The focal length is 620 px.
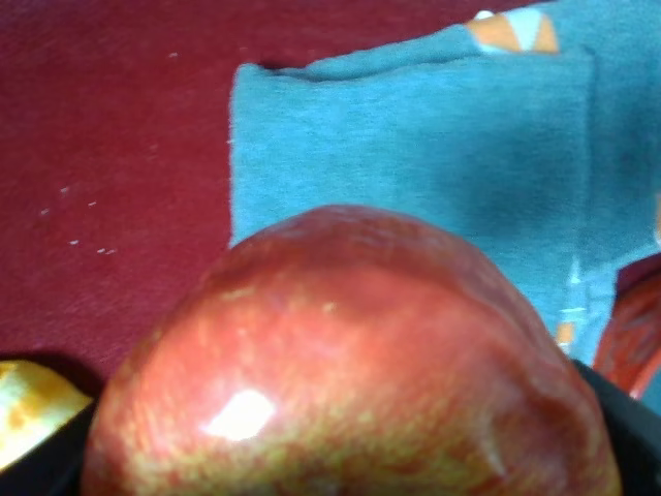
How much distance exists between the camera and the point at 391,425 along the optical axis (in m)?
0.070

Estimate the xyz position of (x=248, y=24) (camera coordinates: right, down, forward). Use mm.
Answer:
(-41, -106, 294)

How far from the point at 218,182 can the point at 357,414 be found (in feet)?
0.821

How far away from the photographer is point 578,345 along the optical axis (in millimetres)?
318

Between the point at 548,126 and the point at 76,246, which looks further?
the point at 76,246

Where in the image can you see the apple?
(351, 363)

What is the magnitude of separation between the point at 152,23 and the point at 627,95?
0.725 ft

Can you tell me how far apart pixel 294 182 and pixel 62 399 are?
0.510 feet

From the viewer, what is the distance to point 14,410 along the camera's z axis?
291 millimetres

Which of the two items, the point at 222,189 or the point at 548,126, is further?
the point at 222,189

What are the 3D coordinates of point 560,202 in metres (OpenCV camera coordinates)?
(0.095, -0.021, 0.267)

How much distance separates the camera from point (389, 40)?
29.6 centimetres

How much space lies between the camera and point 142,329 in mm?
322

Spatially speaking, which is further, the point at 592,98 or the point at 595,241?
the point at 595,241

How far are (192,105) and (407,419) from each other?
25.8 cm

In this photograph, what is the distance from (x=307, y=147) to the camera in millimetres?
269

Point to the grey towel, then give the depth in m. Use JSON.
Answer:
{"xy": [412, 146], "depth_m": 0.257}

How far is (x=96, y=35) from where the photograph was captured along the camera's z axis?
0.964ft

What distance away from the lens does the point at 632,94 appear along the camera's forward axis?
0.951 ft
